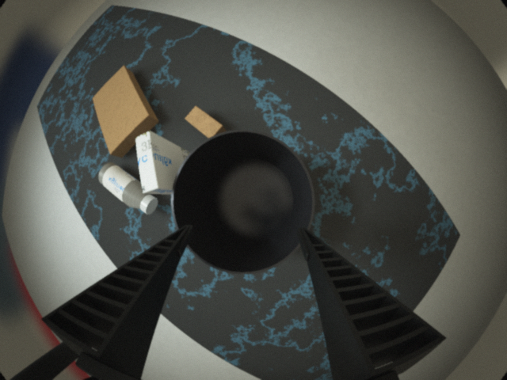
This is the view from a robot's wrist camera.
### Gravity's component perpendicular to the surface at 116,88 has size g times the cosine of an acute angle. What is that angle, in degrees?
0°.

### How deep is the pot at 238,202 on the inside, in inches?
4.1 inches.

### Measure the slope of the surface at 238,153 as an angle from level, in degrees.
83°.

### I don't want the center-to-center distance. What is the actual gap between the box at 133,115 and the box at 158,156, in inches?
3.6 inches.

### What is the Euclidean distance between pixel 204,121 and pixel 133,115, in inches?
5.6 inches.

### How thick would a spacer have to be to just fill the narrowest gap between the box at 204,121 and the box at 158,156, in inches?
1.4 inches.

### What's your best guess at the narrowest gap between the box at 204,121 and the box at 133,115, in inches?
2.8 inches.

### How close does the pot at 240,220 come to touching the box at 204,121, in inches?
1.3 inches.

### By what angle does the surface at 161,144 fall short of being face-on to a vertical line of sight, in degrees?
90°.

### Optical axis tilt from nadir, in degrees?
5°.

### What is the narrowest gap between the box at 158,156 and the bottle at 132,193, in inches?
2.1 inches.

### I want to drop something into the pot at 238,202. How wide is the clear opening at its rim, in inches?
5.6 inches.

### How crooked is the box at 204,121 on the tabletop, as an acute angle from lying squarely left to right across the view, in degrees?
40°.

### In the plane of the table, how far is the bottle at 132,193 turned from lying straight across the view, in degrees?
27°.

